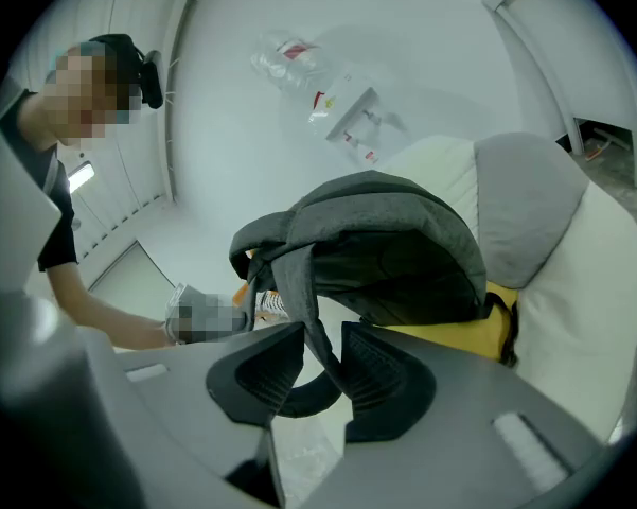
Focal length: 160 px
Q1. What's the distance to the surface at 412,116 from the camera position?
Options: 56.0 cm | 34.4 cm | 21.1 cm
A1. 34.4 cm

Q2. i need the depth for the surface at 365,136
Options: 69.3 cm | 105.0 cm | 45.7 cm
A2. 45.7 cm

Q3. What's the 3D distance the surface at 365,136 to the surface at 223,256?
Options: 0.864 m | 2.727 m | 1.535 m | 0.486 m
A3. 2.727 m

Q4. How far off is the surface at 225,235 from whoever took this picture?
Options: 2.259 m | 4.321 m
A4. 2.259 m

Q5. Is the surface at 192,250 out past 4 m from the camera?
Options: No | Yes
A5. No

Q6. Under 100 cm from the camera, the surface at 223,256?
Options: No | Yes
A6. No

